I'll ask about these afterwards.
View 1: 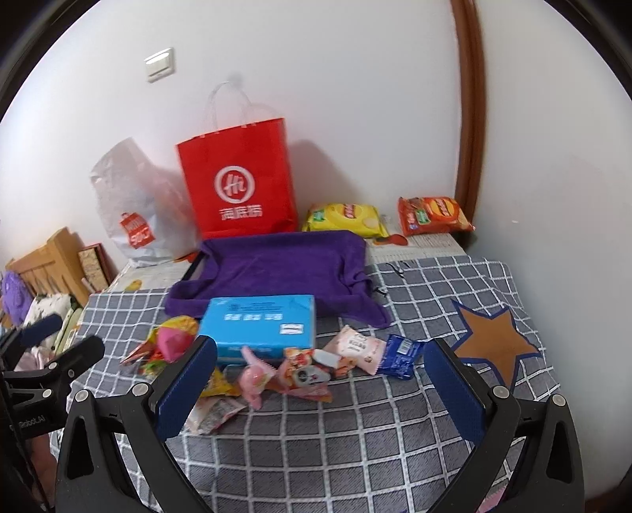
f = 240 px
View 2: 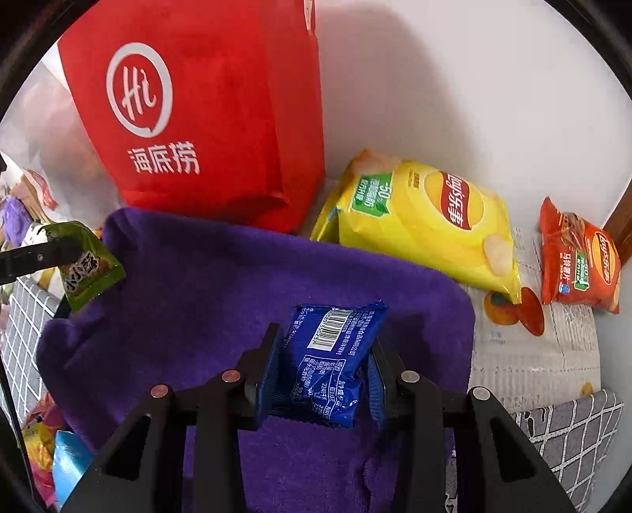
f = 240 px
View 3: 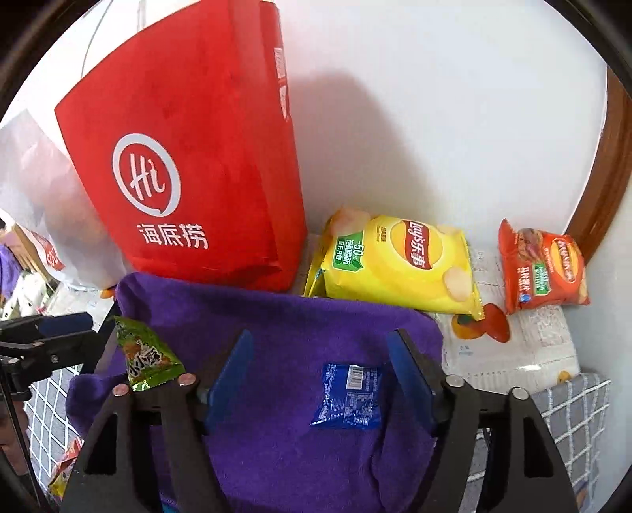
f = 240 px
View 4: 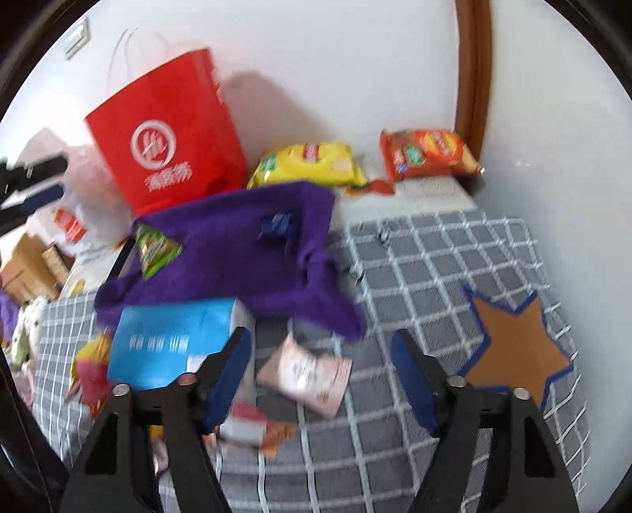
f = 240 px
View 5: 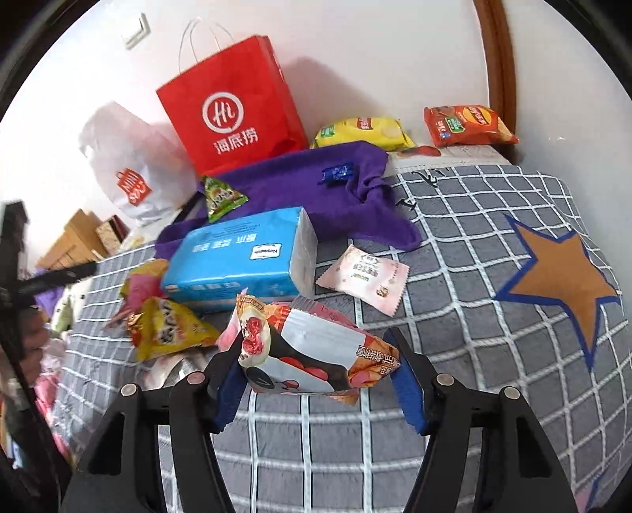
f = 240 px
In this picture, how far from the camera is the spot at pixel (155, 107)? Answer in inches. Approx. 16.2 in
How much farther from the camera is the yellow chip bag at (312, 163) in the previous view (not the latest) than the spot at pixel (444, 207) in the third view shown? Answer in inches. 3.3 in
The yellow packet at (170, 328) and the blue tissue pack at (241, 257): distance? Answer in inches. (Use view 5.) Approx. 3.7 in
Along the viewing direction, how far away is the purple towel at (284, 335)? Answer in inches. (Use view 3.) Approx. 8.6 in
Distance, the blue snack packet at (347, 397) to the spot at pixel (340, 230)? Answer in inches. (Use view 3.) Approx. 6.4 in
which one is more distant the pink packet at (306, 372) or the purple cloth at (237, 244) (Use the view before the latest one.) The purple cloth
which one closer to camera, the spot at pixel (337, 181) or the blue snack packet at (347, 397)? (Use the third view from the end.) The blue snack packet at (347, 397)
